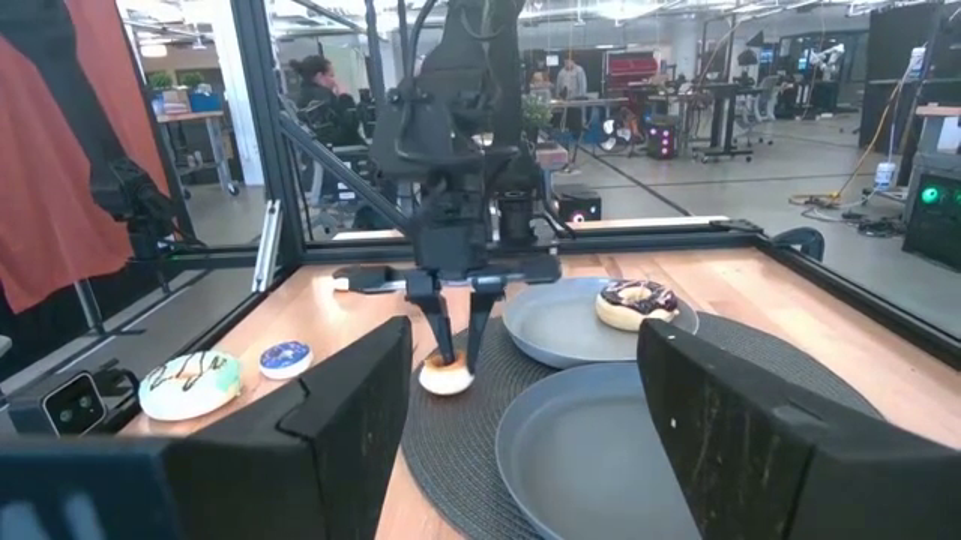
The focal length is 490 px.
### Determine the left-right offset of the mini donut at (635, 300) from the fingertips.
6.0 inches right

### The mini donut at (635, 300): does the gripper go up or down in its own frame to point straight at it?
down

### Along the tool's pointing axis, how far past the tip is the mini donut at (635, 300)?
14.4 inches

